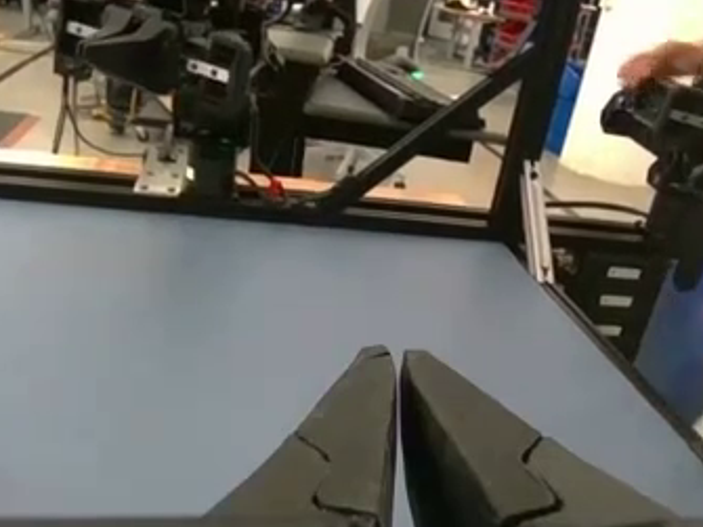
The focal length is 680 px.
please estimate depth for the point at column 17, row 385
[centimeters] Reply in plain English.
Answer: Roughly 39.9 centimeters.
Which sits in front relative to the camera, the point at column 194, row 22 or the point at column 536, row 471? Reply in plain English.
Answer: The point at column 536, row 471, it seems.
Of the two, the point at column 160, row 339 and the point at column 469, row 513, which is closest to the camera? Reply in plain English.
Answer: That would be the point at column 469, row 513.
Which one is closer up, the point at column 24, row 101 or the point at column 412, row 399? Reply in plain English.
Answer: The point at column 412, row 399 is in front.
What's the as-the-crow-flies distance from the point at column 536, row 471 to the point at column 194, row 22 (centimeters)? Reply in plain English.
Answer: 57.4 centimeters or so.
